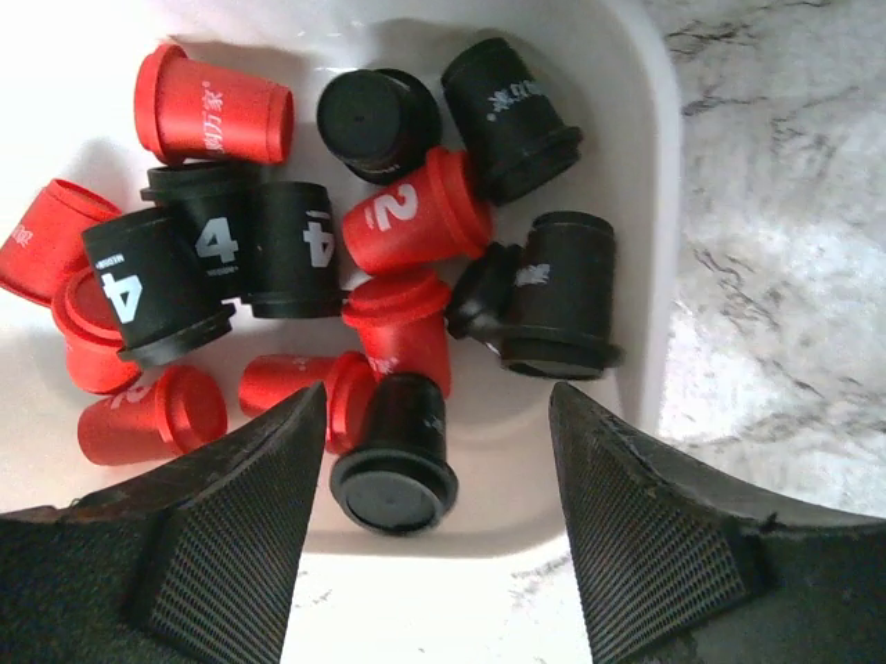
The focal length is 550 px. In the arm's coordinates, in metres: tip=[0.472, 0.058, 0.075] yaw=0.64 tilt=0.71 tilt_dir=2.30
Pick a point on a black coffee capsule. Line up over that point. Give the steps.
Black coffee capsule: pixel (521, 145)
Spot straight below the gripper: (434, 378)
Offset right in the image: about 0.026 m
Offset up in the image: about 0.069 m
Image right, in the arm's axes = (cos(yaw), sin(yaw)) = (cos(0.64), sin(0.64)) = (0.802, 0.597)
Image up, in the arm's axes = (-sin(yaw), cos(yaw)) = (-0.597, 0.802)
Move = offset right * image right + offset up * image up = 0.026 * (0.802, 0.597) + 0.069 * (-0.597, 0.802) = (-0.020, 0.071) m
Goal = tip + move = (0.472, 0.058) + (-0.020, 0.071) = (0.452, 0.129) m
Length of the move = sqrt((-0.020)^2 + 0.071^2) = 0.074 m
Lined up already (within 0.02 m)? 0.074 >= 0.02, so no
